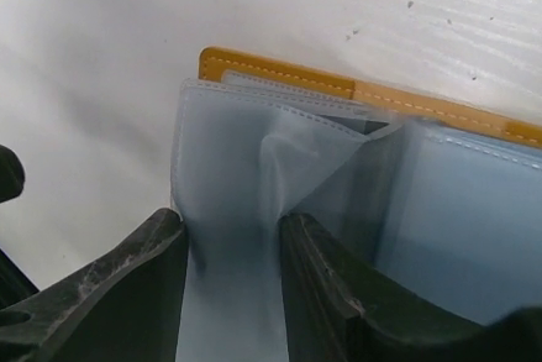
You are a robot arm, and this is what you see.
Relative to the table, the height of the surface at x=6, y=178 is 0.07 m.
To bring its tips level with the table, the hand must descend 0.04 m.
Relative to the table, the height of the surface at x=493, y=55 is 0.00 m.
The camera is 0.14 m above the table.
